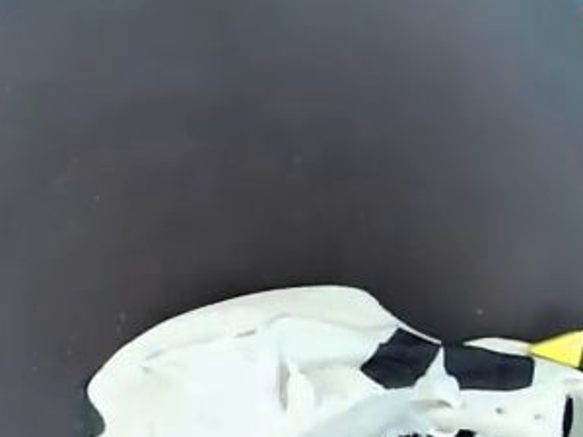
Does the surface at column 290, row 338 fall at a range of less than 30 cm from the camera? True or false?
true
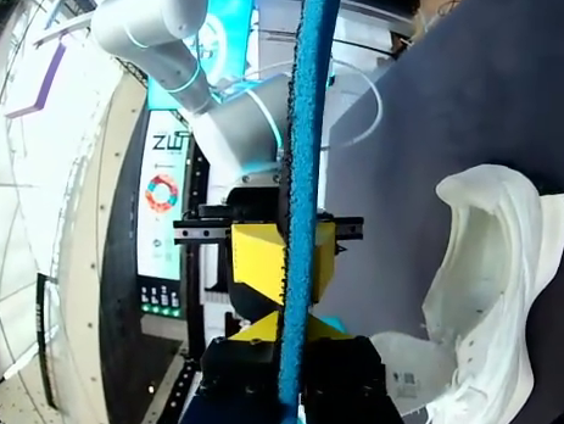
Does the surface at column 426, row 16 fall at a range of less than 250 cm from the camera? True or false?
true
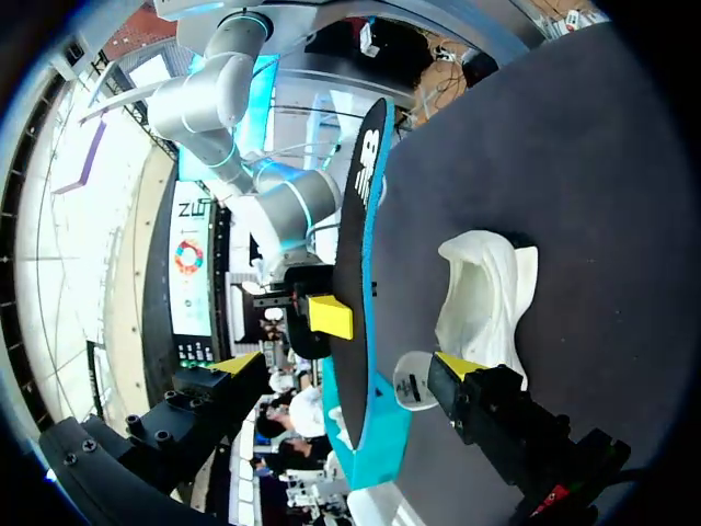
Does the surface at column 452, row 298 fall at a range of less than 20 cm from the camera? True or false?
false
